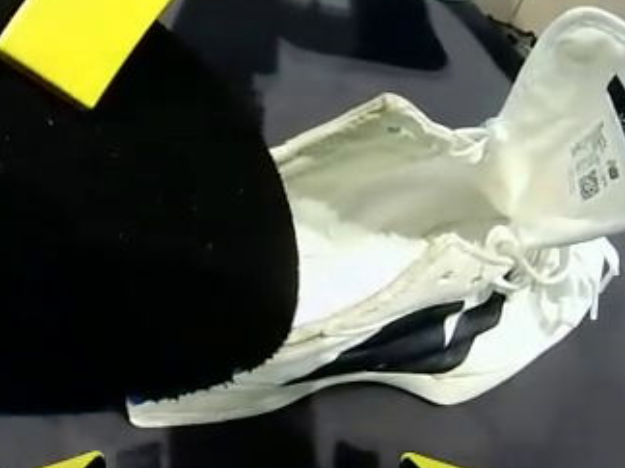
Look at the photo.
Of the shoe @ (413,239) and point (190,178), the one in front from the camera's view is point (190,178).
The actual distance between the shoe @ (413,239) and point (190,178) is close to 15.9 centimeters.
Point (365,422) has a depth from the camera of 18.4 centimeters.
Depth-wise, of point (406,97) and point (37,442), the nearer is point (37,442).
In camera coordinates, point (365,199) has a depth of 18.0 centimeters.
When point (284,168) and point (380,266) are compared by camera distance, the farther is point (380,266).
